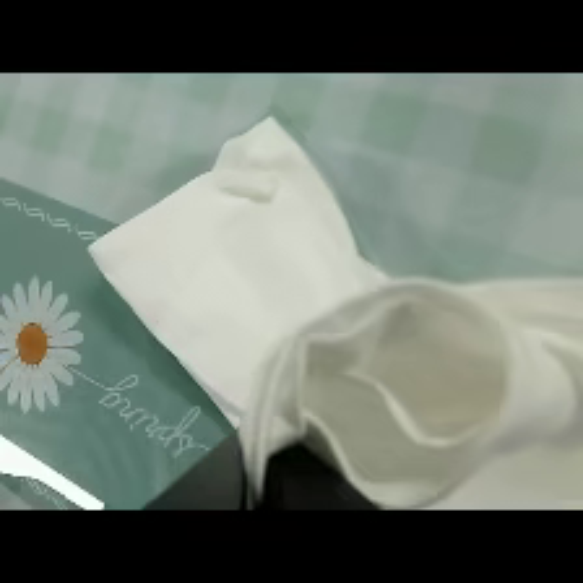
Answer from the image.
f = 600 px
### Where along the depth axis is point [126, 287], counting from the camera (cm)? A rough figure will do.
Around 46cm.

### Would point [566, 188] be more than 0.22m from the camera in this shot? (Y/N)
Y

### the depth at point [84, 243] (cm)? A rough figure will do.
Roughly 54cm.

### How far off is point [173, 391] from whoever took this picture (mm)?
490mm, roughly.

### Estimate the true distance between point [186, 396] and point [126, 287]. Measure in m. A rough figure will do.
Close to 0.10m.

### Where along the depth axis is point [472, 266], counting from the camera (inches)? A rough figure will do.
Depth: 15in.

